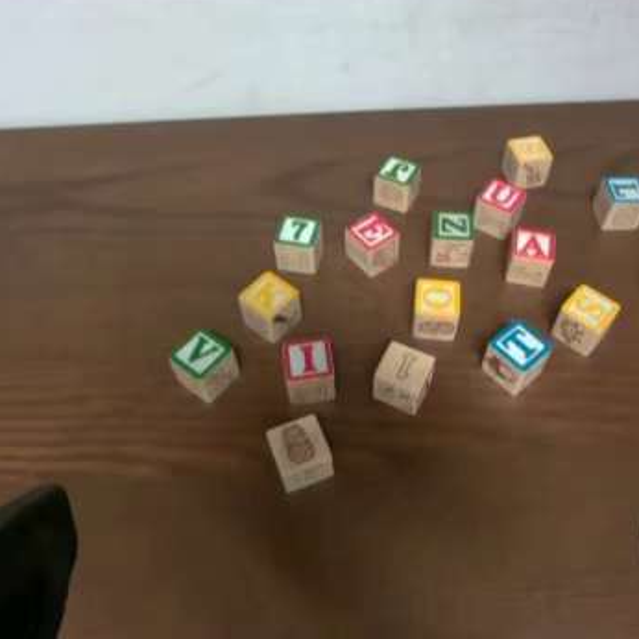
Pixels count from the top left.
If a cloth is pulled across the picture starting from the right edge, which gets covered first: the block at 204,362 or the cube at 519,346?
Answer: the cube
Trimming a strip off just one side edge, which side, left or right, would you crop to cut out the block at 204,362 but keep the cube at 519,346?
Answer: left
